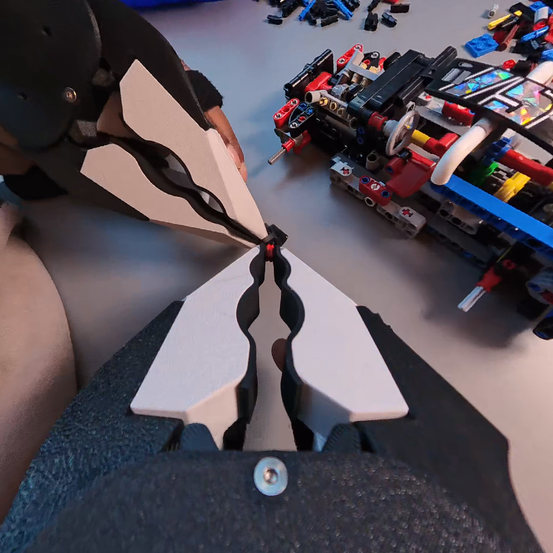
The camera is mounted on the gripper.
- depth at the surface at (x=241, y=396): 71 mm
- the surface at (x=304, y=45) depth value: 267 mm
- the surface at (x=81, y=500) depth estimate: 47 mm
- the surface at (x=7, y=158) depth estimate: 225 mm
- farther one between the surface at (x=248, y=55) and the surface at (x=281, y=183): the surface at (x=248, y=55)
- measured depth of the surface at (x=88, y=468): 54 mm
